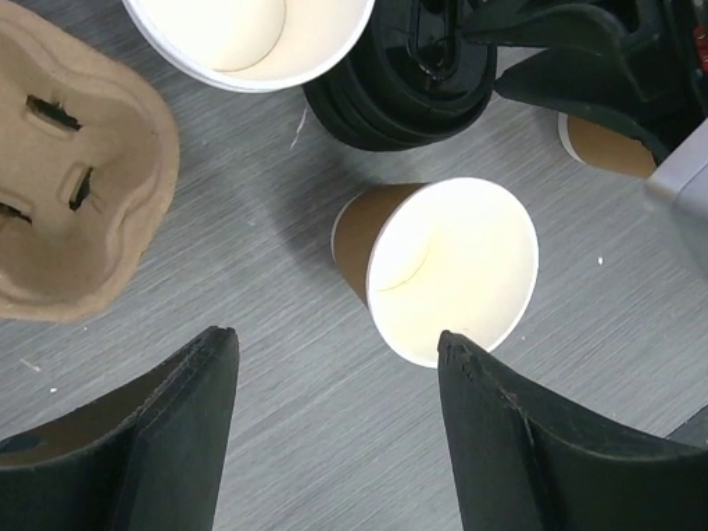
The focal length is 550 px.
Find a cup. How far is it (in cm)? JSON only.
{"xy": [250, 11], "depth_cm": 26.2}
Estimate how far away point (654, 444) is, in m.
0.071
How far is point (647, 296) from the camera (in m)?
0.418
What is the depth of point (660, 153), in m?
0.195
